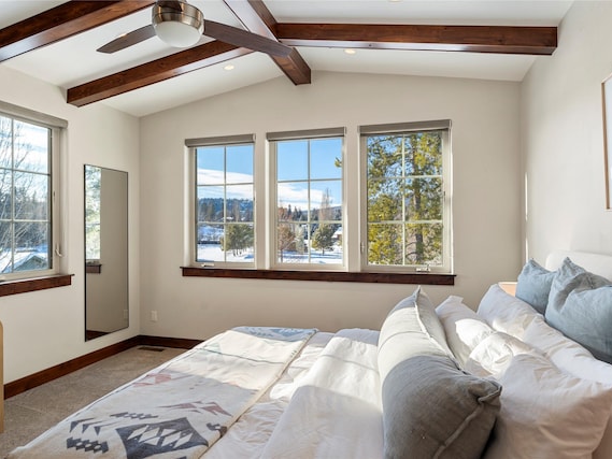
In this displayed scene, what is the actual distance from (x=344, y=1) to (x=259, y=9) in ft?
1.80

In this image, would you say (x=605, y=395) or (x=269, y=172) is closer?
(x=605, y=395)

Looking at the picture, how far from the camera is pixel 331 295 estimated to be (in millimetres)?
3736

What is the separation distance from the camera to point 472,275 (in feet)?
11.3

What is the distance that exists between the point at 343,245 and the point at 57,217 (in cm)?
263

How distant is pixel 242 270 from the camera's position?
4.00 metres

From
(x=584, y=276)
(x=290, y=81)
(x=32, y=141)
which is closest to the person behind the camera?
(x=584, y=276)

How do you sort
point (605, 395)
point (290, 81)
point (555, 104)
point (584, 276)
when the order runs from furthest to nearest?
point (290, 81) > point (555, 104) > point (584, 276) > point (605, 395)

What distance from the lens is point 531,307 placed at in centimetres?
180

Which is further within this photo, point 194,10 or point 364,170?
point 364,170

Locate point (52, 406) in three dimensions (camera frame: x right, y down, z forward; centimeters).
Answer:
(-183, 128, 277)

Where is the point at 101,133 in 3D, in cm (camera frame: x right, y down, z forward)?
(-203, -95, 385)

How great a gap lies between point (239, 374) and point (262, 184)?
2.47 meters

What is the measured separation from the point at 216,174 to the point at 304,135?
1070 millimetres

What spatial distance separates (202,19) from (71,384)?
9.86 feet

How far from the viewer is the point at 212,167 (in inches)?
167

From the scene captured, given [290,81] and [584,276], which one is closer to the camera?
[584,276]

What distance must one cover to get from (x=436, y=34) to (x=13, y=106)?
3.19 metres

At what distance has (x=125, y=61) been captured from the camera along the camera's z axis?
319cm

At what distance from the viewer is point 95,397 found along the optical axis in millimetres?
2944

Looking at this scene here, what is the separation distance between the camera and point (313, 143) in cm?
394

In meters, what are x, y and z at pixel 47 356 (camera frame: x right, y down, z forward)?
(-2.17, 1.06, 3.23)

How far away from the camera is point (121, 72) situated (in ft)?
10.9
